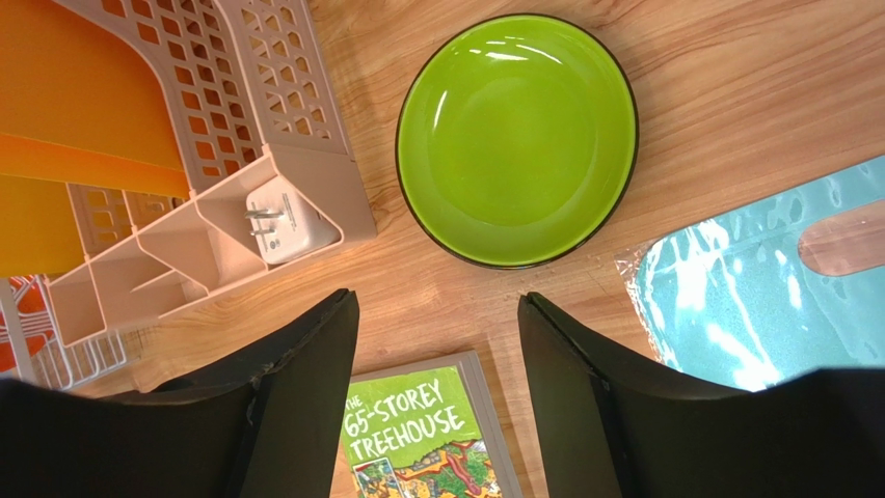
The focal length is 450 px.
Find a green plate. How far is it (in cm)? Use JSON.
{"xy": [517, 134], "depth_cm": 28.7}
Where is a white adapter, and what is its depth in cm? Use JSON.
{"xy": [293, 230], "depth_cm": 31.1}
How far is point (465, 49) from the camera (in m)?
0.283
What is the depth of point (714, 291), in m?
0.255
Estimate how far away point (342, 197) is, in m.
0.328
